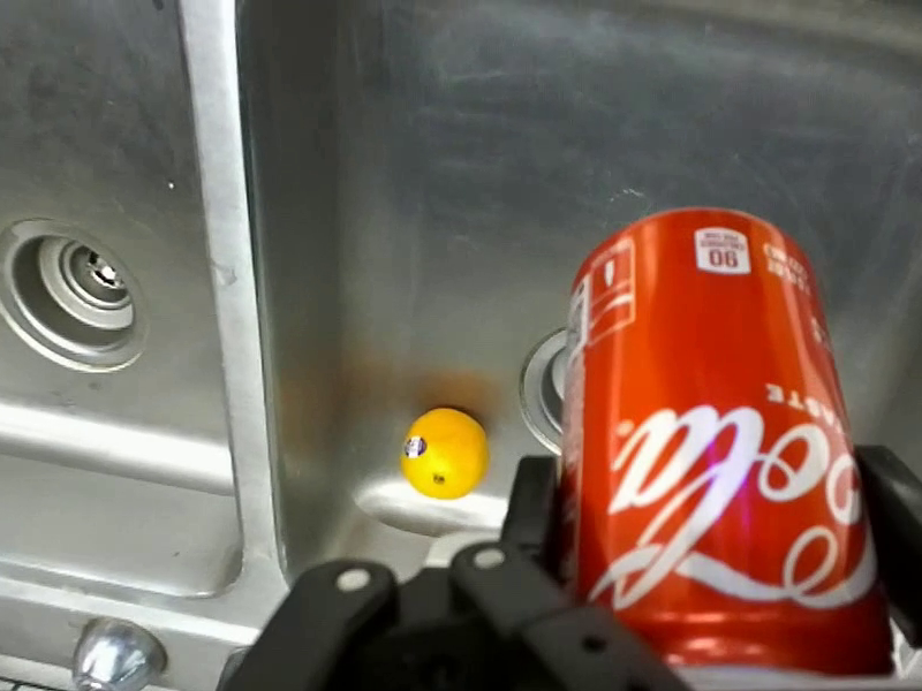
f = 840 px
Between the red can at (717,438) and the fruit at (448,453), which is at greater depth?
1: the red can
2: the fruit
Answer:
2
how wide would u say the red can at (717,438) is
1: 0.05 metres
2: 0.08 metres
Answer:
1
